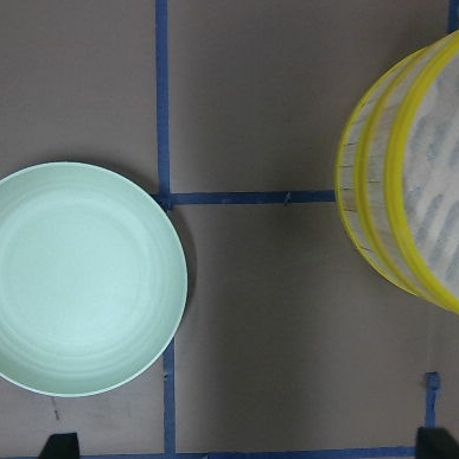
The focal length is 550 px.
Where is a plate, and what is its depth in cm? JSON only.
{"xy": [67, 279], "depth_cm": 48.9}
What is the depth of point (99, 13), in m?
0.464
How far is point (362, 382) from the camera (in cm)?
50.8
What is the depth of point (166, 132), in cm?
47.8
